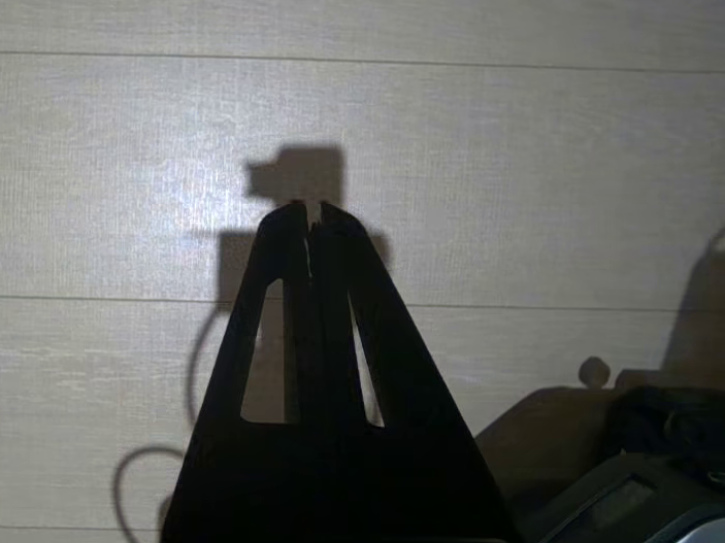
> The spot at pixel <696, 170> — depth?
Estimated at 59.7 cm.
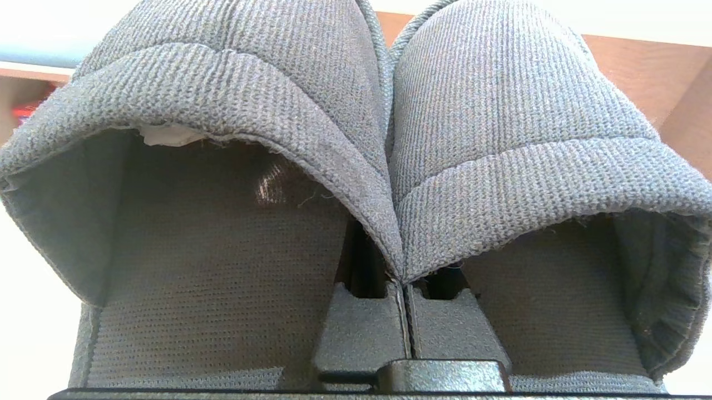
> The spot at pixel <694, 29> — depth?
Estimated at 60.7 cm.
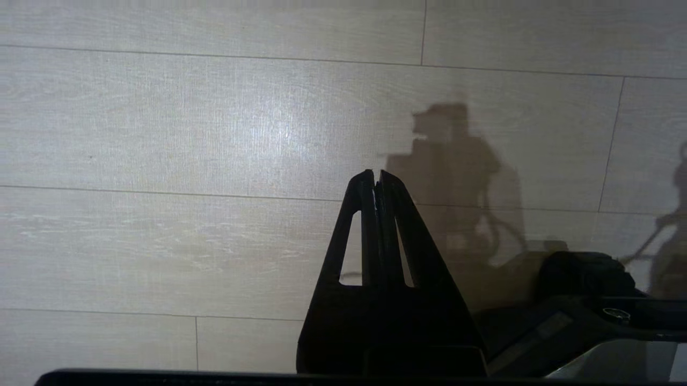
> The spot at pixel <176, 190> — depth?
Estimated at 51.2 cm.
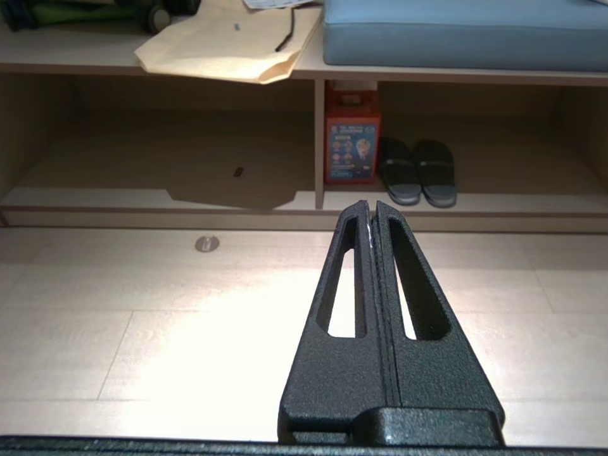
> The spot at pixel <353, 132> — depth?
Estimated at 99.7 cm.
